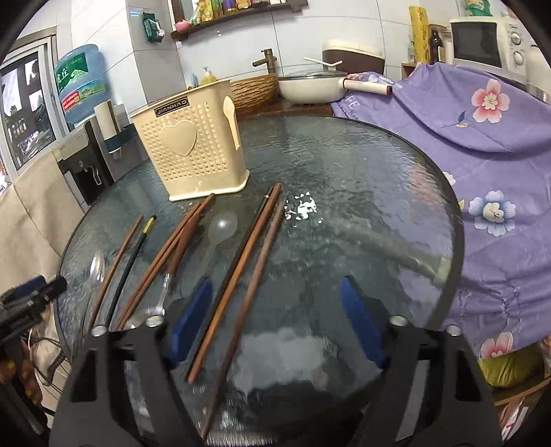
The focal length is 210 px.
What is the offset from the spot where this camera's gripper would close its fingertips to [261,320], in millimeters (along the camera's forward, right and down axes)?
(22, -12, 40)

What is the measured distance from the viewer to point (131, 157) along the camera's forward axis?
857 mm

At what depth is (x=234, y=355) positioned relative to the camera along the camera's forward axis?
0.427 feet

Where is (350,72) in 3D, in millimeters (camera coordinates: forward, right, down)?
(717, 328, -656)

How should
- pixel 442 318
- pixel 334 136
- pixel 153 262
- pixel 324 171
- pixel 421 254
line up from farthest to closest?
pixel 334 136
pixel 324 171
pixel 153 262
pixel 421 254
pixel 442 318

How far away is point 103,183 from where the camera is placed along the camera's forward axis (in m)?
0.748

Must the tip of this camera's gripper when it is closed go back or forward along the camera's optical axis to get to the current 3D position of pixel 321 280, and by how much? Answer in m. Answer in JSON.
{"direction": "forward", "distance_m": 0.041}

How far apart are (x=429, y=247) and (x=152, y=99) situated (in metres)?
1.145

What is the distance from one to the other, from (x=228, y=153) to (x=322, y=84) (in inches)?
22.89

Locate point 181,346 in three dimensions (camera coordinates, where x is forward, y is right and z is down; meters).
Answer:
(0.067, -0.037, 0.049)

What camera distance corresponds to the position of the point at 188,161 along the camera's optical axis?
0.270 metres

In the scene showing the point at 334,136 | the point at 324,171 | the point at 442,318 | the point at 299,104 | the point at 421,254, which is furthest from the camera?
the point at 299,104

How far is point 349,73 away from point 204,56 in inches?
32.54

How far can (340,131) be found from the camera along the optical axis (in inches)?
17.44

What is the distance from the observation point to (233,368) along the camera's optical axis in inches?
4.82

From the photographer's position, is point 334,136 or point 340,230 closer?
point 340,230

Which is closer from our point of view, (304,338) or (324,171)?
(304,338)

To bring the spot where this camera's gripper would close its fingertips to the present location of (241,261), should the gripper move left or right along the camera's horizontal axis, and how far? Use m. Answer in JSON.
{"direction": "left", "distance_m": 0.033}

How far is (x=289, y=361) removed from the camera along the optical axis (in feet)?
0.404

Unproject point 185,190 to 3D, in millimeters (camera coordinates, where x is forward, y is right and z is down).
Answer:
(306, -140, -49)

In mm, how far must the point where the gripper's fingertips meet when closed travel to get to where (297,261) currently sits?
64

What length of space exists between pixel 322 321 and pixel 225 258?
11.3 cm

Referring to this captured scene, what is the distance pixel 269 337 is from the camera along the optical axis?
0.458 ft

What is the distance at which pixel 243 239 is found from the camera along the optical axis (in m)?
0.221

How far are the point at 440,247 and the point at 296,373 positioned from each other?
0.180 meters

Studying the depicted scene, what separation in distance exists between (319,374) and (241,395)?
0.055 meters

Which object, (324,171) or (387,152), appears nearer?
(324,171)
